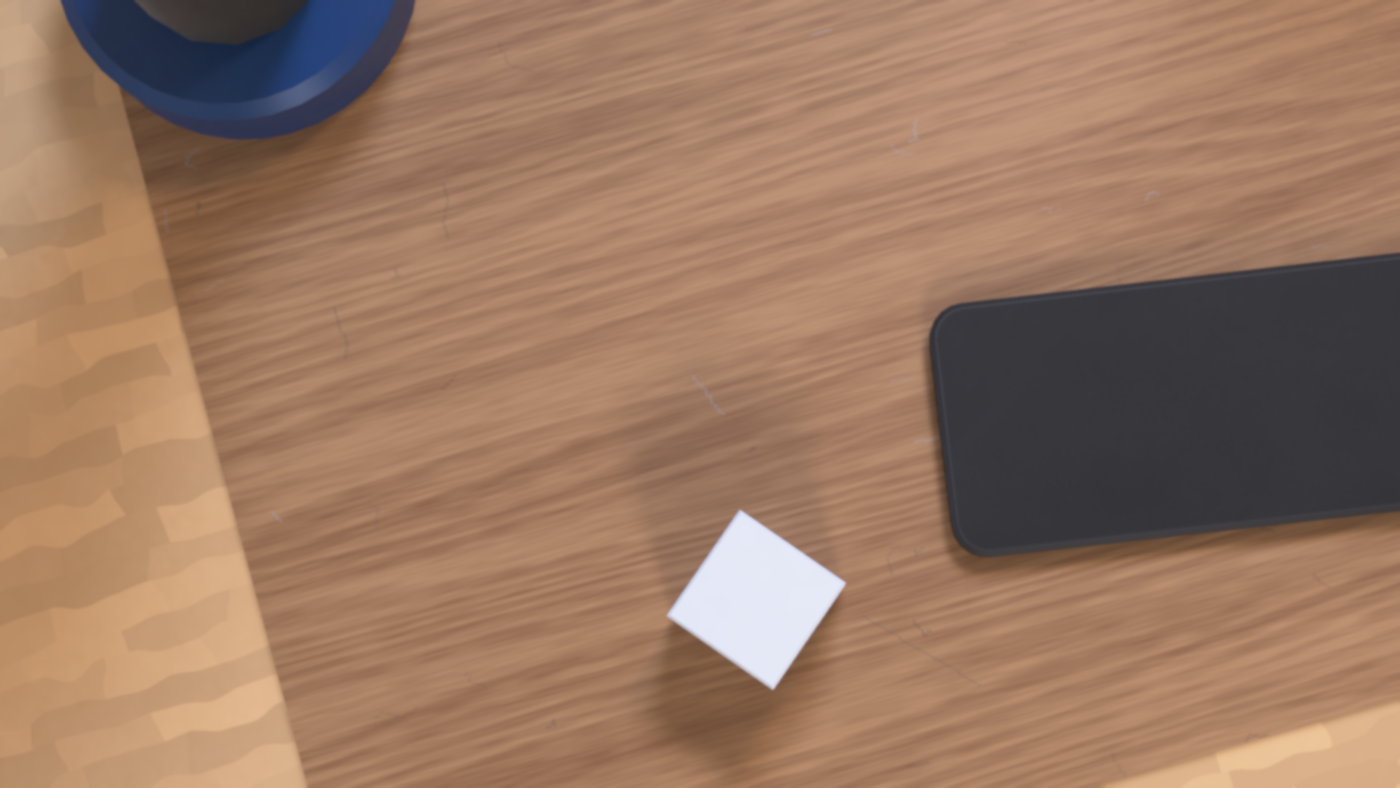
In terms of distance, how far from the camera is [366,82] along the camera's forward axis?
0.766 metres

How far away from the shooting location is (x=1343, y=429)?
2.454ft

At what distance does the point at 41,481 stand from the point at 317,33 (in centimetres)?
14.9

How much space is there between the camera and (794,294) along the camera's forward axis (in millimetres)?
766

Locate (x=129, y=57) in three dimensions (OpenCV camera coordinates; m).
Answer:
(-0.155, -0.091, 0.744)

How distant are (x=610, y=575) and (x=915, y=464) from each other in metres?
0.090

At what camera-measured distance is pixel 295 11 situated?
74.2cm

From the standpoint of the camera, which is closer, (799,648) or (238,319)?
(799,648)

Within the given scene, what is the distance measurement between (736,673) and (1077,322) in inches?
5.30

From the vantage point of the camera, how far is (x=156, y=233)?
0.776 m

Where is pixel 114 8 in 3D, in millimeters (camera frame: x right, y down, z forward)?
(-159, -105, 745)

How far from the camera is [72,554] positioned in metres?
0.768

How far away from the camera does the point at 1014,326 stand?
0.754 metres

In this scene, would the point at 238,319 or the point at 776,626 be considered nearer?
the point at 776,626

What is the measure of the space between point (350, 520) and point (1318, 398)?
26.9 cm

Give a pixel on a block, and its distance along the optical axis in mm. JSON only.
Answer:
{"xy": [756, 599], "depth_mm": 724}

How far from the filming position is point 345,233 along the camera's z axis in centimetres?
77.3
